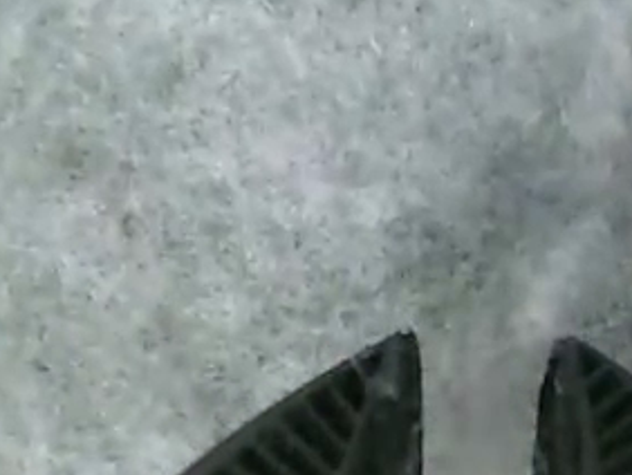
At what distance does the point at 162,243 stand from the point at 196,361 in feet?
0.056

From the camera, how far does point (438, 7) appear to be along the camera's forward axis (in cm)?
13.6

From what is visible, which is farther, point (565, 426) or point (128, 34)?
point (128, 34)

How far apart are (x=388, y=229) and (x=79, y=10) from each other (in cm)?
5.3

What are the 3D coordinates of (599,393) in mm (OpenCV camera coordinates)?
(32, 18, 114)

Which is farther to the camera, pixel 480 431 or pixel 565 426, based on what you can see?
pixel 480 431

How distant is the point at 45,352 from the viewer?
0.151 m

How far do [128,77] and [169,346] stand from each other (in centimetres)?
3.8

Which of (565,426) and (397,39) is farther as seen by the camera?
(397,39)

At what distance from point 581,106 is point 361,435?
0.174 ft

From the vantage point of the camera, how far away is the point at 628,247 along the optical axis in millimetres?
130

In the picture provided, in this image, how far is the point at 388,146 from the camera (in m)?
0.139

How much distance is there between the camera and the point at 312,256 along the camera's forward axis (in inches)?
5.57

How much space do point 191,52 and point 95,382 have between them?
0.157ft

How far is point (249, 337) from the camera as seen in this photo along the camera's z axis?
0.144 m

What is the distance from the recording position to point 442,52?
0.136 meters

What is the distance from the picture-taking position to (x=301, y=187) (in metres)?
0.142

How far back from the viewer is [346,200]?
0.460ft

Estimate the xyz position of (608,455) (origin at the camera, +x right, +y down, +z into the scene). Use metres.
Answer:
(0.030, 0.023, 0.105)

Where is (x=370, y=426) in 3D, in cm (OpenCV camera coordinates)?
(0.6, 2.1, 11.3)

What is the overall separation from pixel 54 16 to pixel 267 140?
3.5 centimetres
